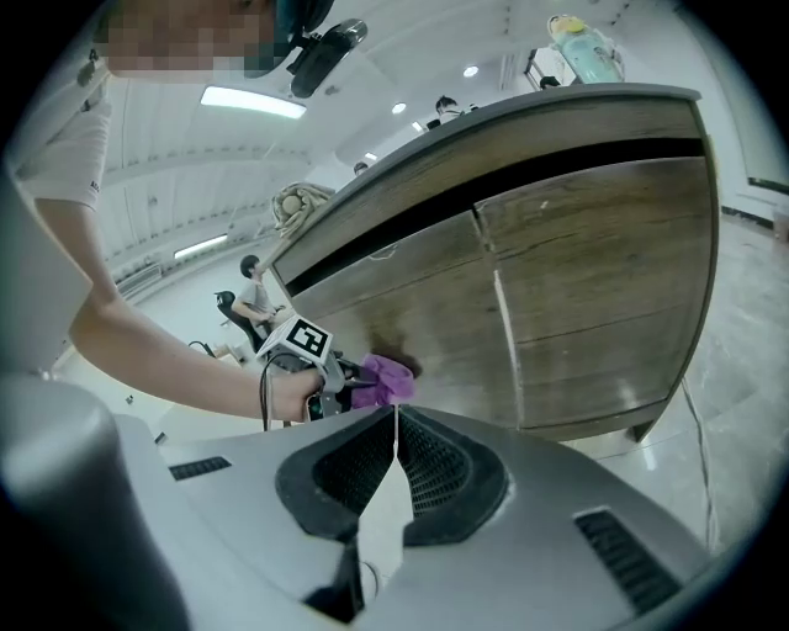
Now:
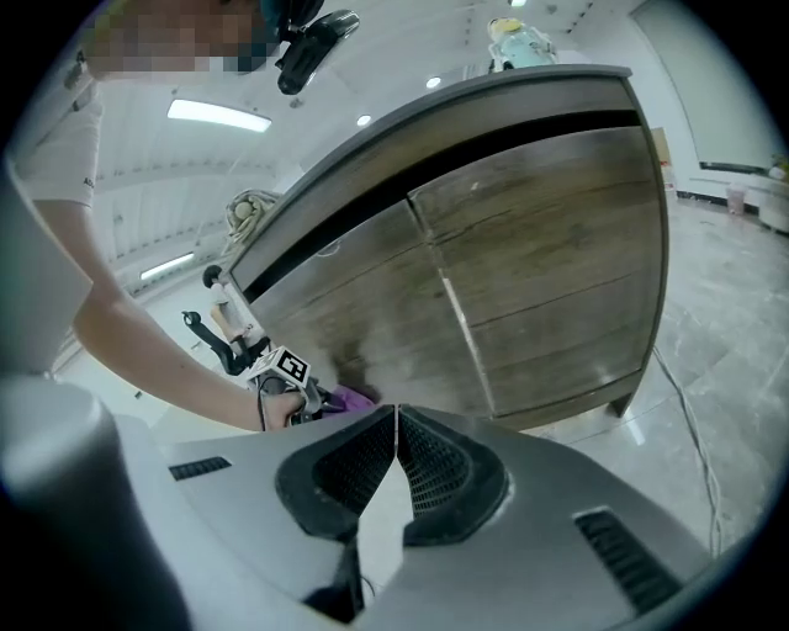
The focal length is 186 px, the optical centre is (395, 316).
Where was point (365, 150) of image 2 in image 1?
[431, 154]
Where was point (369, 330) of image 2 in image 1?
[414, 336]
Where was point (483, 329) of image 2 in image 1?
[529, 347]
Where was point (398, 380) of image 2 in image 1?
[436, 384]
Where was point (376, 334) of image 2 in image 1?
[421, 340]
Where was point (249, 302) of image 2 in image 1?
[291, 295]
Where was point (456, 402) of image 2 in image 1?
[487, 411]
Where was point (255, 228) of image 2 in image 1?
[304, 224]
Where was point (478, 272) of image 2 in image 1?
[534, 292]
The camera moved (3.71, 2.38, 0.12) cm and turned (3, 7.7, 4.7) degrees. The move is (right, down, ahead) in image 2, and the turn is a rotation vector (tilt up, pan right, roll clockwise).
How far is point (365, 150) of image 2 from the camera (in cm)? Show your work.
Match in image 1: (431, 154)
Lens distortion: too large to triangulate
Estimated depth ≈ 17.3 cm
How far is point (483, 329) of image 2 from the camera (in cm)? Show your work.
Match in image 1: (529, 347)
Lens distortion: too large to triangulate
Estimated depth ≈ 26.0 cm
